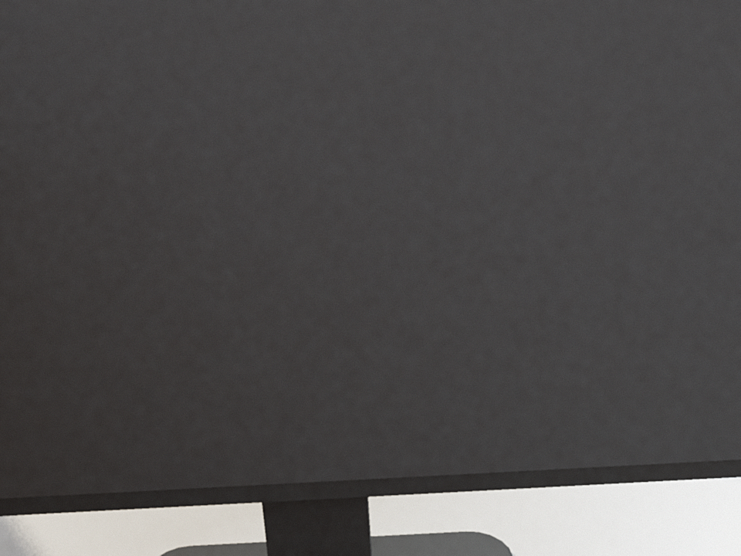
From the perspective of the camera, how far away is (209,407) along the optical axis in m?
0.562

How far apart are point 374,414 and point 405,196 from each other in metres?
0.115

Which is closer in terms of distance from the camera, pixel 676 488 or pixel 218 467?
pixel 218 467

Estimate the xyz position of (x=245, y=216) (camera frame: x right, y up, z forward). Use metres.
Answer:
(-0.057, 0.028, 0.521)

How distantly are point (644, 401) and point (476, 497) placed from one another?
213 mm

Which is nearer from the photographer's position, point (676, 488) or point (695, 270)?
point (695, 270)

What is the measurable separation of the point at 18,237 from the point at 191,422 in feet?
0.400

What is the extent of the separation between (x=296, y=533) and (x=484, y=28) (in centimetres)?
28.2

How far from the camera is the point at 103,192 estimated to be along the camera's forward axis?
1.689 ft

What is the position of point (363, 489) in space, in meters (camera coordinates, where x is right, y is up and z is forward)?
(-0.004, -0.108, 0.584)

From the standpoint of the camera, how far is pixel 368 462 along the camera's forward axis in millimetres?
577

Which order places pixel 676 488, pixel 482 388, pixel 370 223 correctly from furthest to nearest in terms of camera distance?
pixel 676 488, pixel 482 388, pixel 370 223

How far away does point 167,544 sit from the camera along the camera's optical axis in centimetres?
72.3

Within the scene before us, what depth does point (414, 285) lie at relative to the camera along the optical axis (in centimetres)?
53.6

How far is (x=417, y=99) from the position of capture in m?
0.499

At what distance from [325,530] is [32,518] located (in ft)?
0.817

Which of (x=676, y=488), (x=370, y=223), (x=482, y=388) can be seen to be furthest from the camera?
(x=676, y=488)

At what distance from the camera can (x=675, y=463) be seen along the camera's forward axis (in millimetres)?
580

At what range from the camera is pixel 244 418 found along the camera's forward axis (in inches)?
22.24

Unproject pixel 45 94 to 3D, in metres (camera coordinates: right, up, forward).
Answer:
(-0.140, 0.079, 0.496)

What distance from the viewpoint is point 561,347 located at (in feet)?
1.808

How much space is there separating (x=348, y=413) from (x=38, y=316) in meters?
0.155
